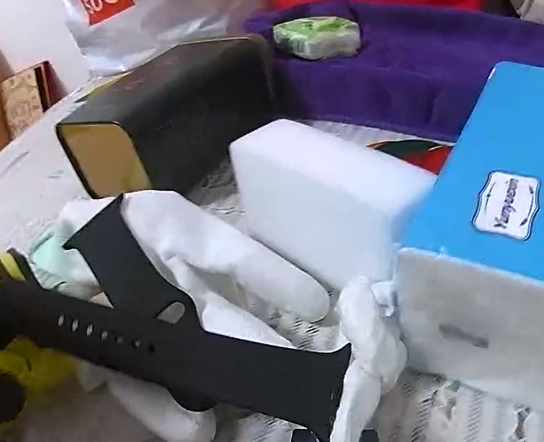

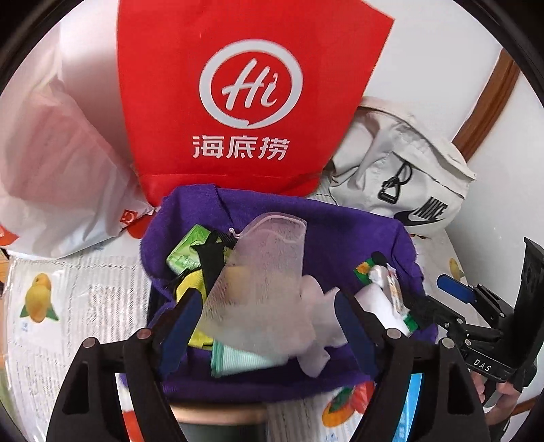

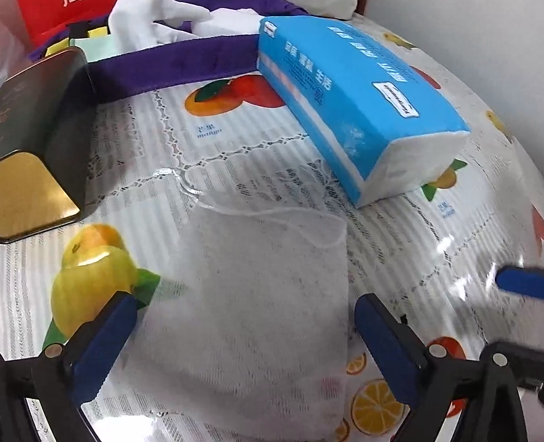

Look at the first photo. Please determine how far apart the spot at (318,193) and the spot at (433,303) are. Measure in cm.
approximately 5.6 centimetres
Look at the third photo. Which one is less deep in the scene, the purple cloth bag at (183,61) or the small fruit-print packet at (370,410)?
the small fruit-print packet
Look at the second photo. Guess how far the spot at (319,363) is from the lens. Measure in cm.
approximately 16.5 centimetres
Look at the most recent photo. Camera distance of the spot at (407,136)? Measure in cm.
approximately 10.4 centimetres
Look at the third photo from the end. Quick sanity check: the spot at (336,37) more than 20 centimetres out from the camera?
yes
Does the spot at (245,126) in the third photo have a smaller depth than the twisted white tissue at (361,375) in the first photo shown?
no
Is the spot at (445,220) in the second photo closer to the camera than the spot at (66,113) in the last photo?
no
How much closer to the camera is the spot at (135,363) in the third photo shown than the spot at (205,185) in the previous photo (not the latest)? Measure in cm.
13.0 centimetres
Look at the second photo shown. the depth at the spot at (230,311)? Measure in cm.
approximately 14.9 centimetres
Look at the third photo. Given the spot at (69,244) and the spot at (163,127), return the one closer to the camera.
the spot at (69,244)
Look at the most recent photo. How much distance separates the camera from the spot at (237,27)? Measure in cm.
approximately 19.7 centimetres
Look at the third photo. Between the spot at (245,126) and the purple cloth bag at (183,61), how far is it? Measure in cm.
approximately 8.4 centimetres
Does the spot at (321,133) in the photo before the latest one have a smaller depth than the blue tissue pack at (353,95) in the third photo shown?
no
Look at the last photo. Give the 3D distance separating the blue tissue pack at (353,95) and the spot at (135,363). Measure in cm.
approximately 16.1 centimetres
